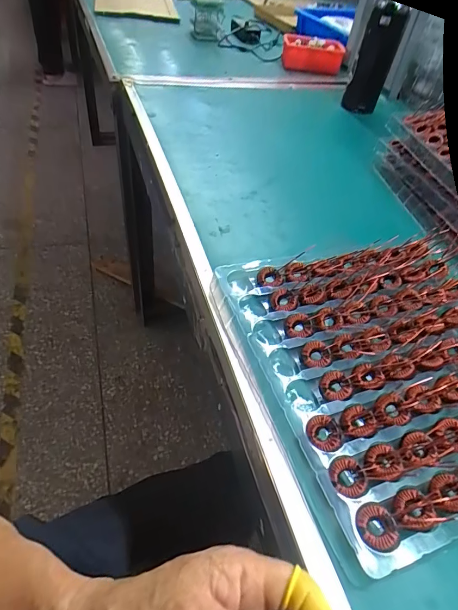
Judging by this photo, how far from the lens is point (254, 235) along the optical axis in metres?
0.483

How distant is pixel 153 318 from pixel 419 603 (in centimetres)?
109.1

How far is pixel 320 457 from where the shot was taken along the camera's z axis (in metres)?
0.282

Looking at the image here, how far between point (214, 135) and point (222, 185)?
0.158 meters

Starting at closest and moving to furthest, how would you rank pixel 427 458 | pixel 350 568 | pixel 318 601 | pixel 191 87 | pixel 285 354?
pixel 318 601
pixel 350 568
pixel 427 458
pixel 285 354
pixel 191 87

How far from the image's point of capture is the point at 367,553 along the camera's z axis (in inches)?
9.59

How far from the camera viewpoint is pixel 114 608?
179 mm

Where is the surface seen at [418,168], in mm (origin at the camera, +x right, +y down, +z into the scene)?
(286, -207, 583)

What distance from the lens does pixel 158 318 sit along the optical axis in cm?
125.4

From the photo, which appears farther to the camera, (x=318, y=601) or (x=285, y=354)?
(x=285, y=354)

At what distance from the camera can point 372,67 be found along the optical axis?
2.600ft

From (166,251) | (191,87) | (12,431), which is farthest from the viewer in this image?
(166,251)

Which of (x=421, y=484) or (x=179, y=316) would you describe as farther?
(x=179, y=316)

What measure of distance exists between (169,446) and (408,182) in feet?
2.721

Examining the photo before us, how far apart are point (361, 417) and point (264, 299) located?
14.4cm

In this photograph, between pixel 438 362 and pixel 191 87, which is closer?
pixel 438 362

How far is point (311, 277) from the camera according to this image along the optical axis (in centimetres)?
41.2

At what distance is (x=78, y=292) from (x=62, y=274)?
0.102 meters

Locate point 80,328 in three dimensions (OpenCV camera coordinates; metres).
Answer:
(-0.474, 0.074, 1.233)

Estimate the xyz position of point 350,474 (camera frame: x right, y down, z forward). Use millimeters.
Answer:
(87, 121, 276)

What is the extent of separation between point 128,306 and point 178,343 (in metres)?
0.230

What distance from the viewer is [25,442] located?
97.4 centimetres

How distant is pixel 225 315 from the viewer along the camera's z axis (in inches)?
14.90
